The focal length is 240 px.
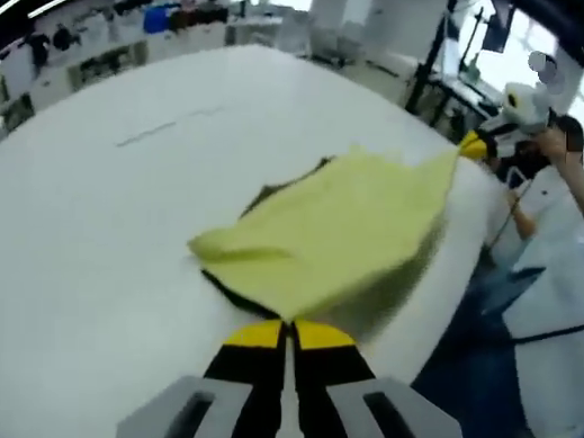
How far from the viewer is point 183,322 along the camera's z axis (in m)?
0.202

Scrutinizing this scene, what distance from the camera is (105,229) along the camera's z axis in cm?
24.6

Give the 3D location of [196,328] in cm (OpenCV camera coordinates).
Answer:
(-9.2, 10.6, 20.1)

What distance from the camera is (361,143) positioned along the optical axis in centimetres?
44.9

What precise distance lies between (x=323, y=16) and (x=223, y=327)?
456.4 centimetres

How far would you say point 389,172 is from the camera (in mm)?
381

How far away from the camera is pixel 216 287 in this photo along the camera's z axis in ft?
0.761

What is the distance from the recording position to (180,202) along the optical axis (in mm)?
293

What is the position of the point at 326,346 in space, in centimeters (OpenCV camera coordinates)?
(1.5, 5.2, 8.8)

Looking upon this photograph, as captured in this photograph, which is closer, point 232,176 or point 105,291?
point 105,291

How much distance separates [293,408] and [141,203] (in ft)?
1.006

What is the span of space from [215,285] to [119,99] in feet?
2.026

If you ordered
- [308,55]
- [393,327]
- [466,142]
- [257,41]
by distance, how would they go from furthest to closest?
[308,55], [257,41], [466,142], [393,327]

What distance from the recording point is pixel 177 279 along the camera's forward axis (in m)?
0.229

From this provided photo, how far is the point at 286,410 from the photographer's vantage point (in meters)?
0.164

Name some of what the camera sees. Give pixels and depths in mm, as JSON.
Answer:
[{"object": "yellow garment", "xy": [339, 238], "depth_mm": 283}, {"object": "white counter", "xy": [86, 238], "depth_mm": 231}]

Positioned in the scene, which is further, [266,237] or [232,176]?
[232,176]

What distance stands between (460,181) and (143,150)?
65.1cm
